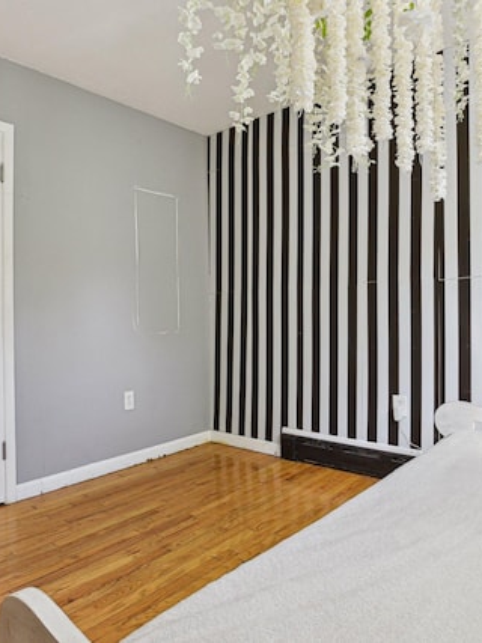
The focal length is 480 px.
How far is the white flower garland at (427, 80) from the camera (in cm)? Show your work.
Opposite edges: (426, 4), (425, 155)
Actual size: about 39.3 cm
Size in pixels = sqrt((426 - 425)^2 + (155 - 4)^2) = 151 px
Depth = focal length * actual size / size in pixels = 480 * 39.3 / 151 = 124.9 cm
